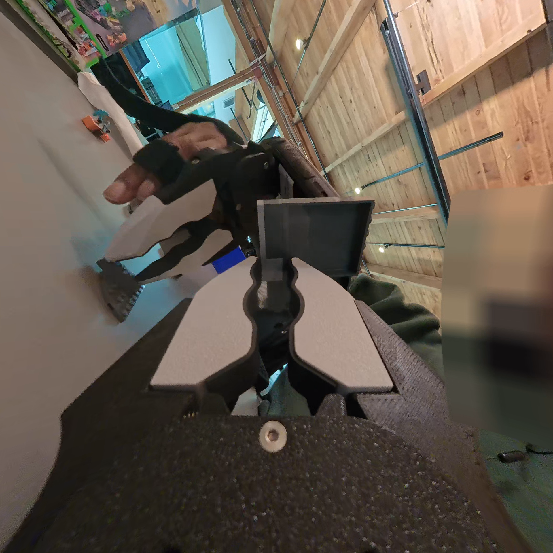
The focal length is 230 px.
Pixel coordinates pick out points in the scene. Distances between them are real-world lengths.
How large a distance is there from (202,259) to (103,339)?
0.325 feet

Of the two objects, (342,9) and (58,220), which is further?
(342,9)

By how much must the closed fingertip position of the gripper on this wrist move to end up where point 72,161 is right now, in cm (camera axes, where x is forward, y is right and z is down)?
(7.6, -19.2, -10.0)

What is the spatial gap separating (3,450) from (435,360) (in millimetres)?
407

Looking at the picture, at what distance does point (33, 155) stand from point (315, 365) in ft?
0.794

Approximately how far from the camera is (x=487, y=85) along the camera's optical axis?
2.067 metres

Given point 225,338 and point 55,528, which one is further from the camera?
point 225,338

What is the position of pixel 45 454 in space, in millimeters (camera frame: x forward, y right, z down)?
(83, -82, 63)

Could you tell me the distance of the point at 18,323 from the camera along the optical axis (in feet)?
0.319

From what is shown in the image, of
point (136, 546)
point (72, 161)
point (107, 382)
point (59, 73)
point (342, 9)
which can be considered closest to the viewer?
point (136, 546)

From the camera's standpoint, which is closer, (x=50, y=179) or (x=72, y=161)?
(x=50, y=179)

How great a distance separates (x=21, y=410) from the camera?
8.3cm

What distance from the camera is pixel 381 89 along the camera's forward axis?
3043 mm

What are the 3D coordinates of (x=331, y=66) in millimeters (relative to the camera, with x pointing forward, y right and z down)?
(3459, 818, -3128)

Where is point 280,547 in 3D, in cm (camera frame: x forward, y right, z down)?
(3.6, 0.1, 4.2)

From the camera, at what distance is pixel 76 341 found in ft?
0.389

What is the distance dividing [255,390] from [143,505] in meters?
0.385

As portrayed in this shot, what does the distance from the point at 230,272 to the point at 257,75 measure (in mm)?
6334

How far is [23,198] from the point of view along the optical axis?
13.7cm

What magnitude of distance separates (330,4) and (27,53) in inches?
177.78

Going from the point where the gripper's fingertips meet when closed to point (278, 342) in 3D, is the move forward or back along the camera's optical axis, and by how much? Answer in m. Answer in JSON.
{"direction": "forward", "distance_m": 0.495}

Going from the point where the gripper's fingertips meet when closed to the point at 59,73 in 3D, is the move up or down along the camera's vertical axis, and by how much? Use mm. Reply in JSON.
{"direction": "up", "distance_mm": 271}

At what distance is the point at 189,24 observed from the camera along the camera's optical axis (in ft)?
15.493

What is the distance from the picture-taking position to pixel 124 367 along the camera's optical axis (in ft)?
0.216

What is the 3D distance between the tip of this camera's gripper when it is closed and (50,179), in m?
0.181

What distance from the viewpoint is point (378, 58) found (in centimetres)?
285.6

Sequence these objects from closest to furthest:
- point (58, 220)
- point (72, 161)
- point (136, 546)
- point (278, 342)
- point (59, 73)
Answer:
point (136, 546)
point (58, 220)
point (72, 161)
point (59, 73)
point (278, 342)
